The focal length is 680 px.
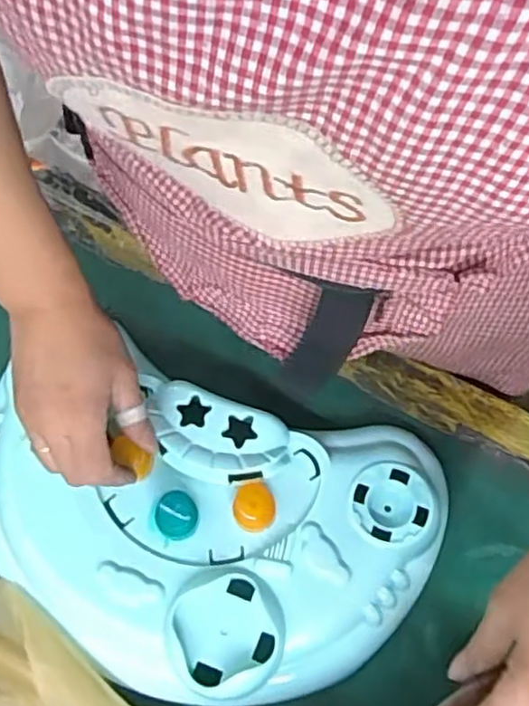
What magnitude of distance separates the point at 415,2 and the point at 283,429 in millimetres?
342

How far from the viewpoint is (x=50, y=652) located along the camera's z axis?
408 millimetres

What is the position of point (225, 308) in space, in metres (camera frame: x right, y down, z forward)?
(-0.025, -0.028, 0.430)

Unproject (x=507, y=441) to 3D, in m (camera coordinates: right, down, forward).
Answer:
(0.184, 0.067, 0.509)

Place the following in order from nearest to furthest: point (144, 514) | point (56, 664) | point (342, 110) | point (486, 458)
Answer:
point (342, 110)
point (56, 664)
point (144, 514)
point (486, 458)

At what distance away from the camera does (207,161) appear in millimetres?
252

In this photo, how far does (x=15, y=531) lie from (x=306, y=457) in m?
0.20

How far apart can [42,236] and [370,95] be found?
0.826 feet

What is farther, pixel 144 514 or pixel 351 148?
pixel 144 514

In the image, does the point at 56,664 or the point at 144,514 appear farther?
the point at 144,514

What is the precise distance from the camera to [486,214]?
0.693 feet

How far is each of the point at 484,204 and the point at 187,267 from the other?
0.26 metres

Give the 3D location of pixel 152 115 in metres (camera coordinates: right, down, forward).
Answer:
(-0.037, -0.079, 0.227)

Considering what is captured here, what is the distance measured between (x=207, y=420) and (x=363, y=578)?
145 millimetres

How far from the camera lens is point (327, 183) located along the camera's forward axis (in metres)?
0.23

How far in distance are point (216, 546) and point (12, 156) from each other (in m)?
0.27

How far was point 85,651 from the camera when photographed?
1.376ft

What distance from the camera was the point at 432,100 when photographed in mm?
173

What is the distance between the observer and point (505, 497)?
1.615ft

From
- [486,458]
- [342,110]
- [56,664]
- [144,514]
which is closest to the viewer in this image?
[342,110]

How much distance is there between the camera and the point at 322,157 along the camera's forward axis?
21.7cm

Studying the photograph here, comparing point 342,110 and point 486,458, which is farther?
point 486,458

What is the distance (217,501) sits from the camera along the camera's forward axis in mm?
459
